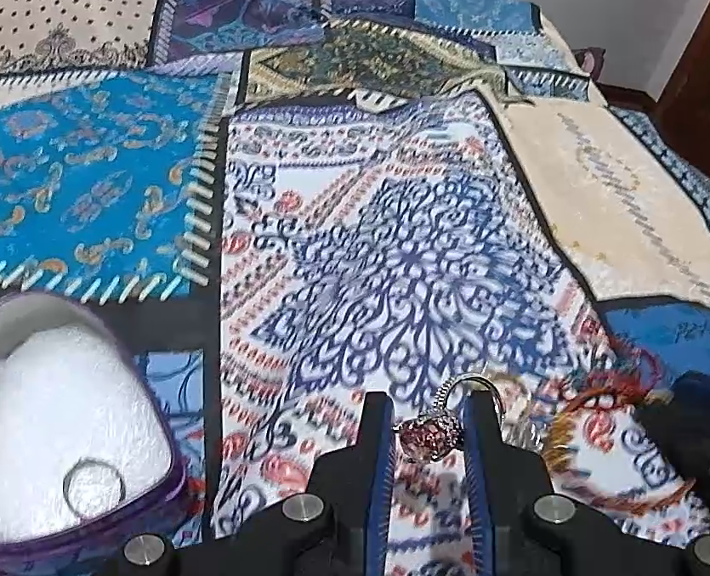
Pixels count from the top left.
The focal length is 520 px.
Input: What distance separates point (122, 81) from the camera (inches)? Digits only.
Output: 14.3
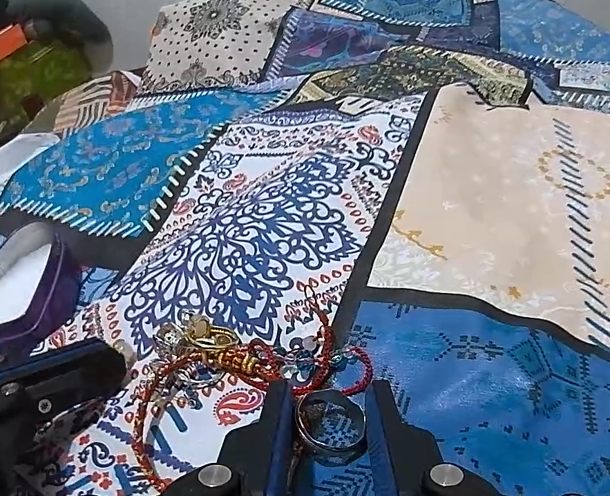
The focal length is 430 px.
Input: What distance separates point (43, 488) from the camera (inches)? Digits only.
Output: 4.2
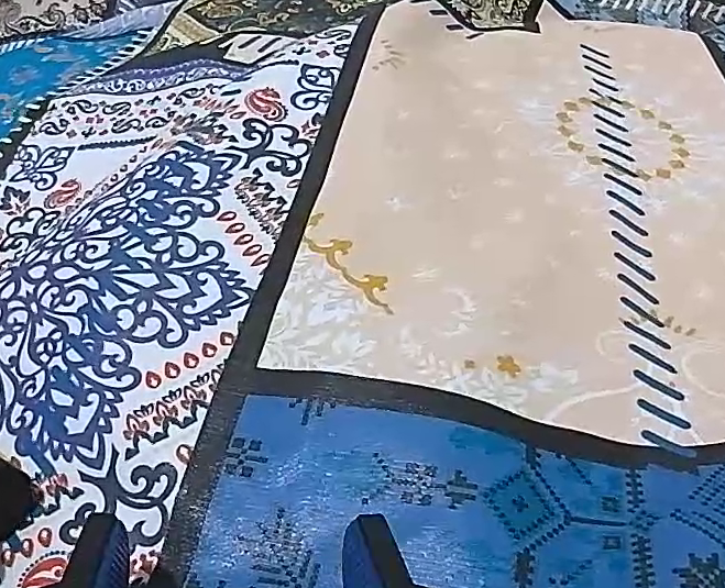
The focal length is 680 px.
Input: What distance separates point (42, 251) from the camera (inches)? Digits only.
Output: 7.5
